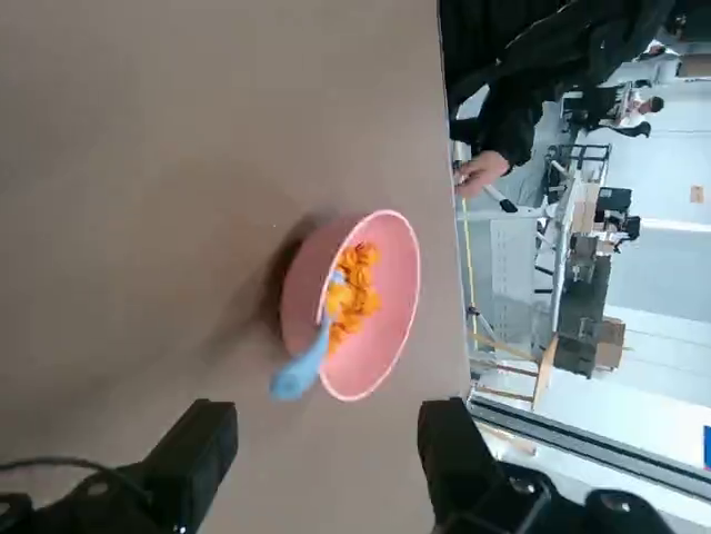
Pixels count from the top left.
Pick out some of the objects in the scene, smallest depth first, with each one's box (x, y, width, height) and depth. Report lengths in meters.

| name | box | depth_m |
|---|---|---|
| blue spoon | [270, 271, 76, 129] | 0.193 |
| orange food piece | [326, 243, 55, 112] | 0.337 |
| pink bowl | [281, 210, 139, 192] | 0.342 |
| cardboard box | [571, 184, 29, 50] | 2.283 |
| wooden chair | [471, 333, 87, 78] | 2.636 |
| cardboard box | [595, 317, 30, 51] | 2.798 |

